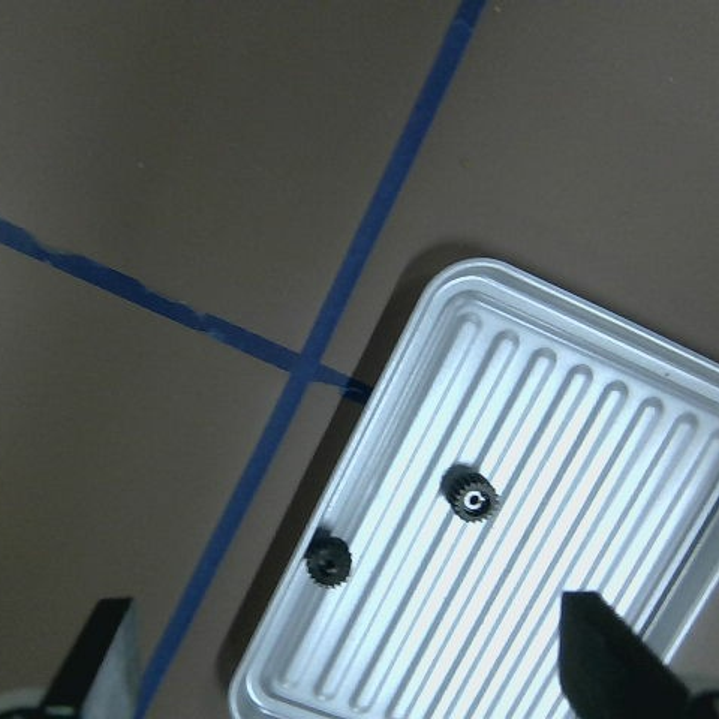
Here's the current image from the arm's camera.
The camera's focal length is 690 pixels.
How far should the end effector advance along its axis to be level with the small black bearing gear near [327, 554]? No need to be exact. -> The along-axis distance from the fingertips to the small black bearing gear near [327, 554] works out to 0.16 m.
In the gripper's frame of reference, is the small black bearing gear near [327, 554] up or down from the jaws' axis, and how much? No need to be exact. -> In the gripper's frame, the vertical correction needed to align with the small black bearing gear near [327, 554] is 0.05 m down.
